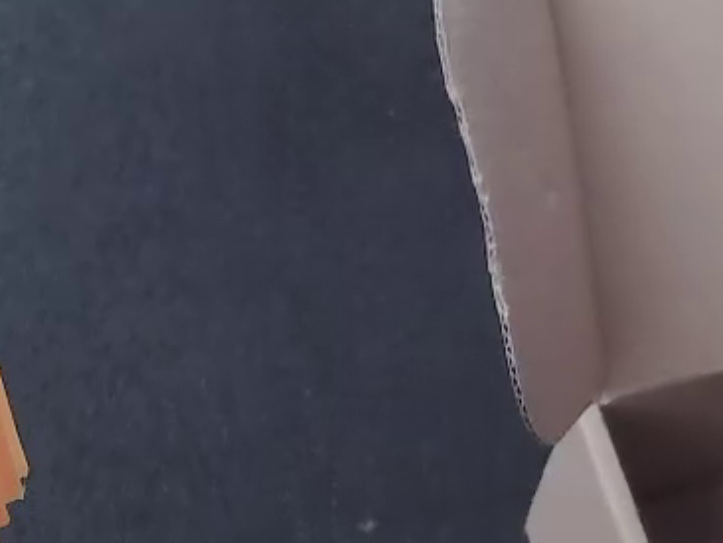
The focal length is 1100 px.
> Taking depth into account, what's the distance between the point at <322, 68> and the point at <692, 486>?
21.9 cm.
> Taking depth into account, what's the distance between the point at <680, 384> and the point at <54, 14>?
31.7 cm.
> Taking depth into account, what's the distance between the point at <44, 496> and the point at <127, 522>?
3.0 cm.
> Guess how far the point at <680, 384> is from the lens.
25.9 cm.
> Estimate depth: the point at <127, 522>.
32.8 cm.
